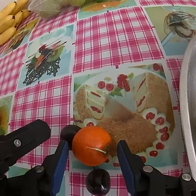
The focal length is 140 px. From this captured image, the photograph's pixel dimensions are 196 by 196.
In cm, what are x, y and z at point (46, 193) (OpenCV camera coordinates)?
(-2.8, 5.2, 5.5)

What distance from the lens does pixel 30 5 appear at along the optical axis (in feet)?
0.80

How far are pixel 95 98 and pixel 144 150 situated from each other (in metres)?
0.08

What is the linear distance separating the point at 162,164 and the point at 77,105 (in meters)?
0.12

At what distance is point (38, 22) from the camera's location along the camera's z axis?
30.3cm

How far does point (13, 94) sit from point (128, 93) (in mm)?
204

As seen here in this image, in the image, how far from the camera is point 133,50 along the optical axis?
6.63 inches

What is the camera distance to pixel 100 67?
17.3cm

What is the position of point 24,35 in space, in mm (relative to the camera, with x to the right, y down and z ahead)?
(-195, -176, 296)

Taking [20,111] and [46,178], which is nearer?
[46,178]

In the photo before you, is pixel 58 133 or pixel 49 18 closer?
pixel 58 133

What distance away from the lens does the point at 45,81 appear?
19.8 cm

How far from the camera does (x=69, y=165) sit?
13.9 cm

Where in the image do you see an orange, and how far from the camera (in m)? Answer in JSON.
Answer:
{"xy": [91, 145], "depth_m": 0.109}

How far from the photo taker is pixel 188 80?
10.3 centimetres

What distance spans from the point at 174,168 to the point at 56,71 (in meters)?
0.20

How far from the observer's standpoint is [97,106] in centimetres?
15.5

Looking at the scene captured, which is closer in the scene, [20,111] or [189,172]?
[189,172]
